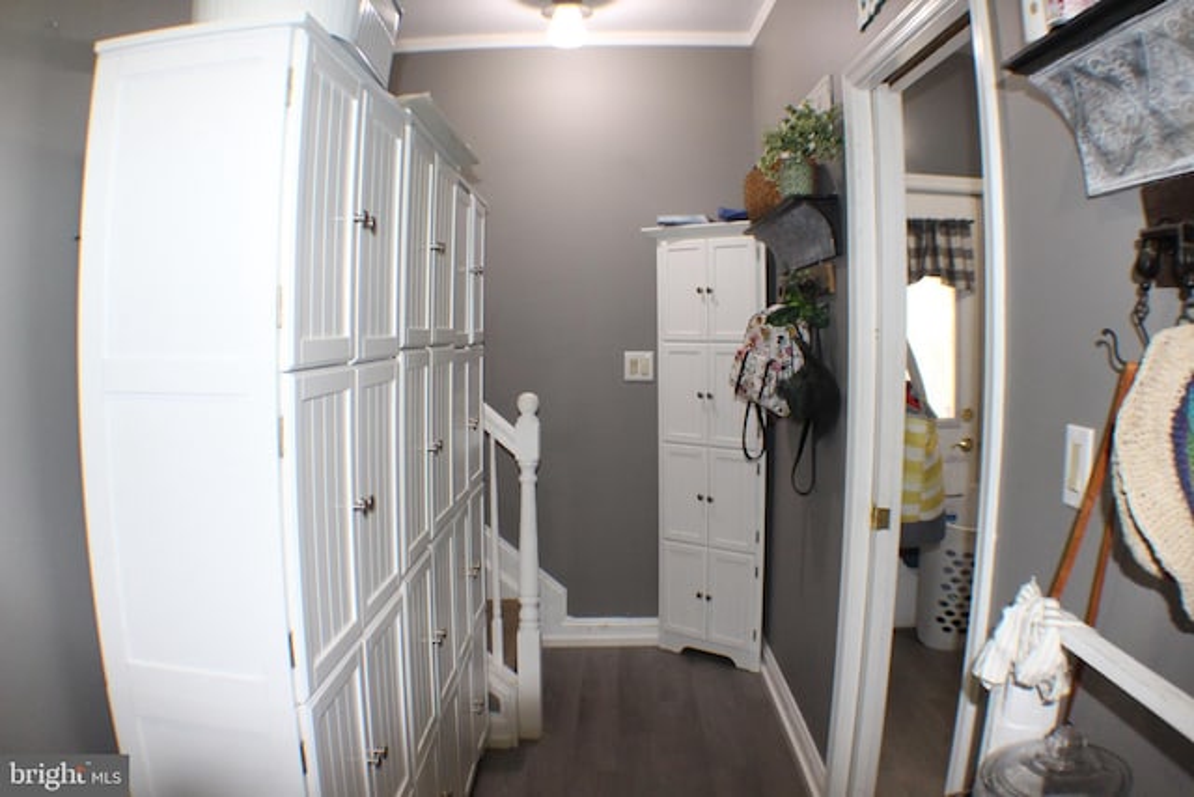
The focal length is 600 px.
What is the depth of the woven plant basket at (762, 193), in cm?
209.2
